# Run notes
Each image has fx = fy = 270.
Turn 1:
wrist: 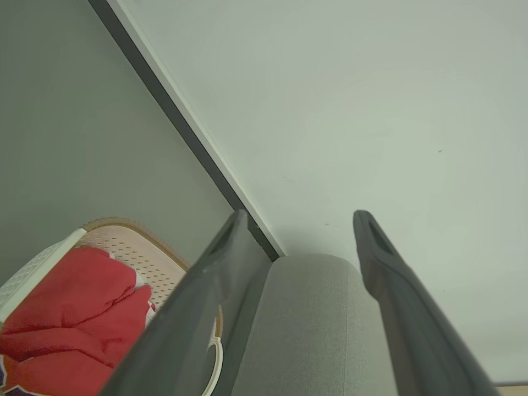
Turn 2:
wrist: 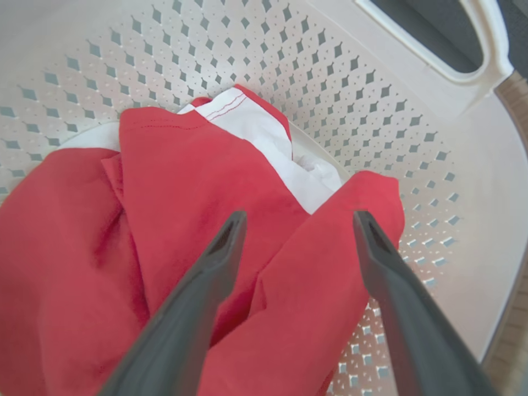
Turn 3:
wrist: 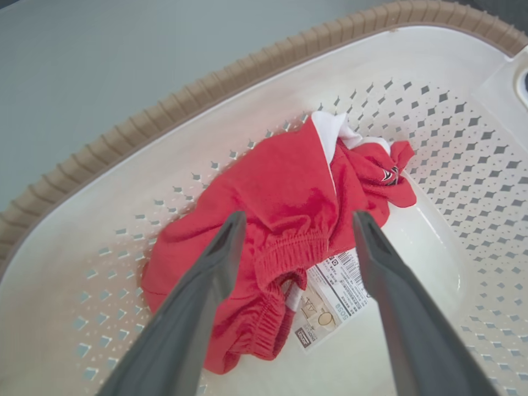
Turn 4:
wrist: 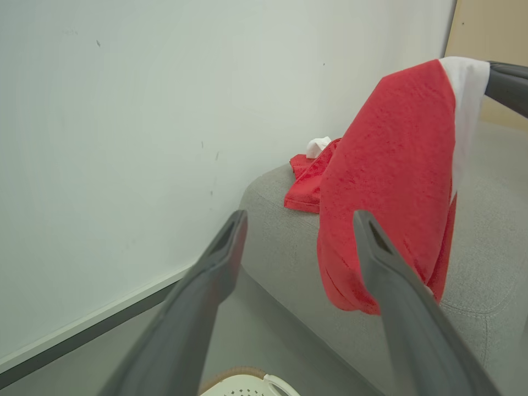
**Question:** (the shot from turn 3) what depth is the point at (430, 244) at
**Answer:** 23.6 centimetres.

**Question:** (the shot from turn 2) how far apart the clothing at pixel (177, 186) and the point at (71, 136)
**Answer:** 7.6 centimetres.

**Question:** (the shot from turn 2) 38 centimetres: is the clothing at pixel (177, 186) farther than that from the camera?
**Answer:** No.

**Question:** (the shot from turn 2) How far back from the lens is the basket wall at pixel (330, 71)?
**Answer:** 17.4 centimetres.

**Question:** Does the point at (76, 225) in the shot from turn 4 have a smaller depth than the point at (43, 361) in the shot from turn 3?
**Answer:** No.

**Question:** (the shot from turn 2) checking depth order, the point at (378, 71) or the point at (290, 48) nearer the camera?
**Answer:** The point at (378, 71).

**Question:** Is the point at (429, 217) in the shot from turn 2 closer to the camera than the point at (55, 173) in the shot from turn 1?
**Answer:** Yes.

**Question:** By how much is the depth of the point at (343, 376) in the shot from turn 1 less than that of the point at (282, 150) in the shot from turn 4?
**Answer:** 33.3 centimetres.

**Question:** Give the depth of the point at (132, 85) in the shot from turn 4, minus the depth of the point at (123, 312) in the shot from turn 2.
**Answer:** 38.2 centimetres.

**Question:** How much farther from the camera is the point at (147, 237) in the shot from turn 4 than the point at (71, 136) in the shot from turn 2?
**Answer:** 47.1 centimetres.

